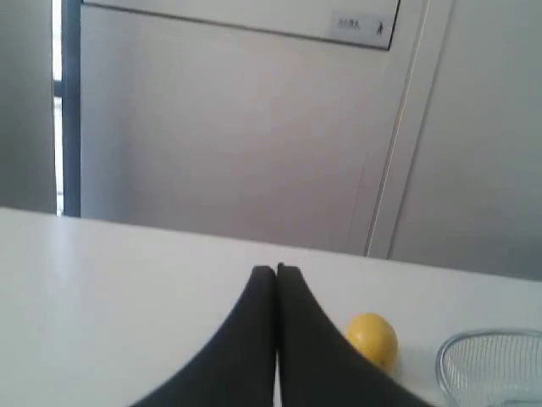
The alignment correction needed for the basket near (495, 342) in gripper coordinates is 24.1 centimetres to the right and 24.6 centimetres down.
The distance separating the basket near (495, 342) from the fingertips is 43.4 centimetres.
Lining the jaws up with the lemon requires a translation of 10.7 centimetres to the right and 23.8 centimetres down.
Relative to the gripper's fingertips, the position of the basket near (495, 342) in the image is lower.
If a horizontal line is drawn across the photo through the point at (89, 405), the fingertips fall above it.
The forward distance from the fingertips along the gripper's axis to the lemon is 25.7 centimetres.
